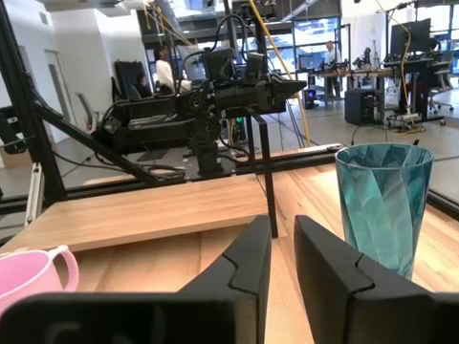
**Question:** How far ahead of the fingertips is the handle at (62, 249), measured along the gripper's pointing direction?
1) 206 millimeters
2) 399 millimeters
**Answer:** 1)

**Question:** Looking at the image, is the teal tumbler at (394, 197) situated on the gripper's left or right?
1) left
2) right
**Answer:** 2)

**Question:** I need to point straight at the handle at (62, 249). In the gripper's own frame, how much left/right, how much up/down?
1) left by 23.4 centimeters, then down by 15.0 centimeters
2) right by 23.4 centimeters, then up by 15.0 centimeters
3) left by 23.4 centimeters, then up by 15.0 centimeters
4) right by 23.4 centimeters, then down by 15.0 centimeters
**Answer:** 1)

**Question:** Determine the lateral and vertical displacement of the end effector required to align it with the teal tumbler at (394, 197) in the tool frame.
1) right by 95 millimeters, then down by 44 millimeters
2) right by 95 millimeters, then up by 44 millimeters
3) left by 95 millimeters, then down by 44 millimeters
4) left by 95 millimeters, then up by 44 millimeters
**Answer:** 1)

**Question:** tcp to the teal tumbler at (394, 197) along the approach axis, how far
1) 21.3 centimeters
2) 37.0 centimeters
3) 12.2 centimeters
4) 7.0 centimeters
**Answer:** 3)

